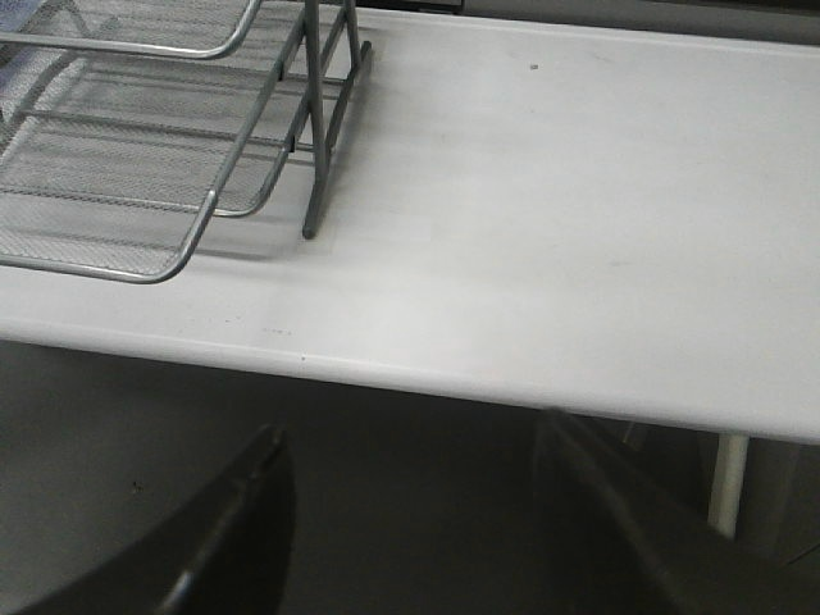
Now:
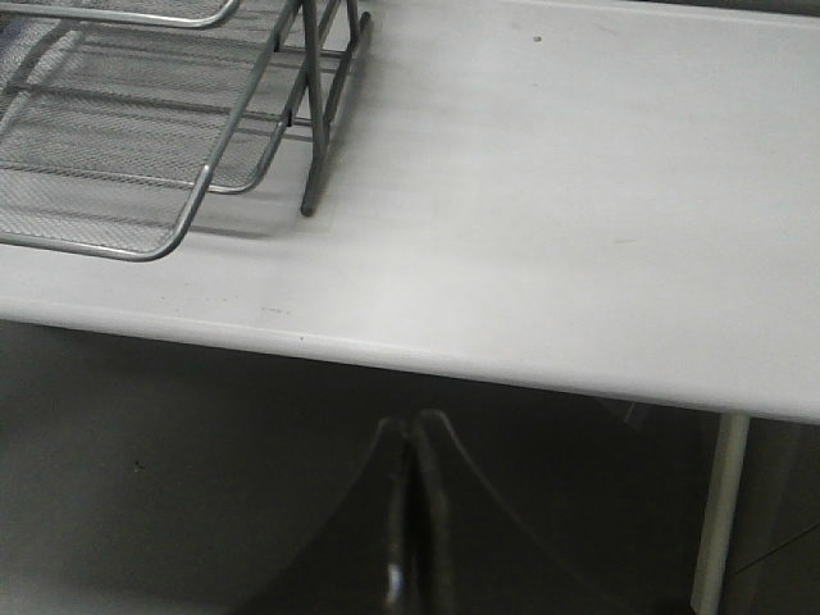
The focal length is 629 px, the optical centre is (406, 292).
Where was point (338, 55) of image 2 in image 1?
[340, 83]
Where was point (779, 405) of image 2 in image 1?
[774, 425]
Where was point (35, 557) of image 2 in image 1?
[32, 581]
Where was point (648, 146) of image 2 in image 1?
[643, 171]
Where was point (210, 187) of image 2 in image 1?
[215, 211]
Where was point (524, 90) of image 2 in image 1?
[521, 116]
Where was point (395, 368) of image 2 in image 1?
[395, 388]
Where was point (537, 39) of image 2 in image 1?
[534, 67]
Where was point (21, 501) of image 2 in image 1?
[19, 524]
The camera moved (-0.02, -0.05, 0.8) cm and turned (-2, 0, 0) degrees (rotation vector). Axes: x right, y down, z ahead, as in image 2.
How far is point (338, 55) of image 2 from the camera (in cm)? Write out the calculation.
Match in image 1: (340, 83)
Lens distortion: small
Without the rotation = (340, 83) rotated by (2, 0, 0) degrees = (339, 58)
Disparity in y = 58 - 55 = 3 px, too small to triangulate
Depth by eye ≈ 59.9 cm
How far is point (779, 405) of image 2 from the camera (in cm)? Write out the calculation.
Match in image 1: (774, 425)
Lens distortion: small
Without the rotation = (774, 425) rotated by (2, 0, 0) degrees = (772, 402)
Disparity in x = 772 - 779 = -7 px, too small to triangulate
Depth by eye ≈ 40.9 cm
